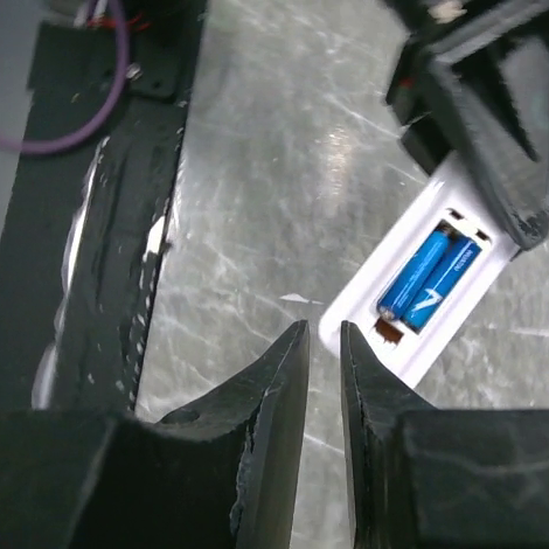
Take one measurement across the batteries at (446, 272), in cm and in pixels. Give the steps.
True size ≈ 4.3 cm
Endpoints: (409, 326), (470, 240)
Size in the image = sqrt((470 - 409)^2 + (326 - 240)^2) = 105 px
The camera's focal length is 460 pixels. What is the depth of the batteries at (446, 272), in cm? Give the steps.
Distance = focal length * true size / size in the image = 460 * 4.3 / 105 = 18.8 cm
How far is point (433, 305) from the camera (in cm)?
18.7
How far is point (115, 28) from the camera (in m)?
0.391
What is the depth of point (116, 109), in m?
0.391
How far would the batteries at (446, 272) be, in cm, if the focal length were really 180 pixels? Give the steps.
Distance = focal length * true size / size in the image = 180 * 4.3 / 105 = 7.4 cm
